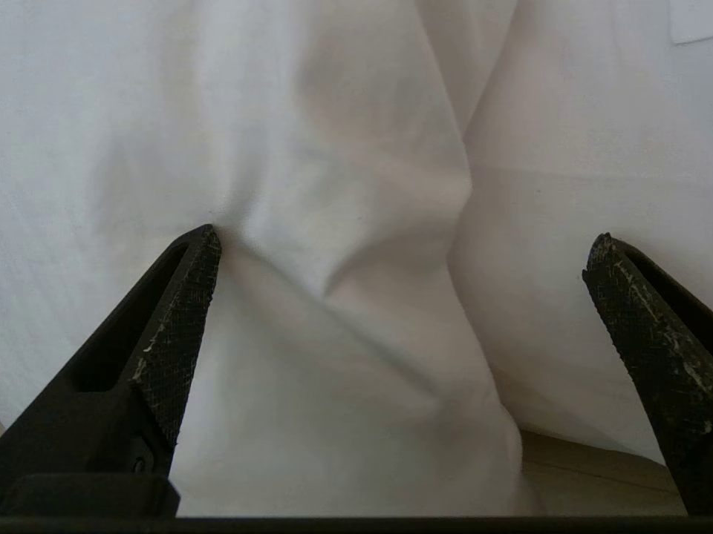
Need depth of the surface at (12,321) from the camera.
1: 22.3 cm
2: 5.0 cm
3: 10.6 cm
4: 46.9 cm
1: 22.3 cm

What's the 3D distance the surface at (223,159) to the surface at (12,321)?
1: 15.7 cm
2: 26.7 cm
1: 15.7 cm

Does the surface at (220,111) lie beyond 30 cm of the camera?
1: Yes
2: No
2: No

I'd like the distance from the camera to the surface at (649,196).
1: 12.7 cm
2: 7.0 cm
1: 12.7 cm

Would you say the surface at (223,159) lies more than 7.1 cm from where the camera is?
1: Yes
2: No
1: Yes

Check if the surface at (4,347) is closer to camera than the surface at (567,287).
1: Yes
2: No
2: No

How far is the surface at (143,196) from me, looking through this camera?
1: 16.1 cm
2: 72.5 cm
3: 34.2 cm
1: 16.1 cm

